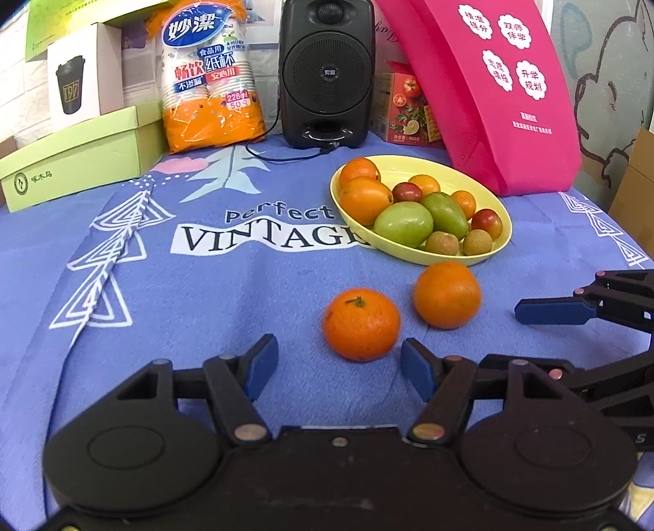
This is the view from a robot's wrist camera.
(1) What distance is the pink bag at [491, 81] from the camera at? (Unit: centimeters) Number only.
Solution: 31.6
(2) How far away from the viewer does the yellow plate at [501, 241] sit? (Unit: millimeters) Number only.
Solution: 247
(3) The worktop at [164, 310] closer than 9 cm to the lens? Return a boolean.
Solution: false
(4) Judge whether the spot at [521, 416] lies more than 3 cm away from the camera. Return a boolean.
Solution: true
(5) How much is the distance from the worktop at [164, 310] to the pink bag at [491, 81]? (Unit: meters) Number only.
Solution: 0.448
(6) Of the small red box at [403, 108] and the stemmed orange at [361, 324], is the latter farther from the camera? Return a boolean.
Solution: false
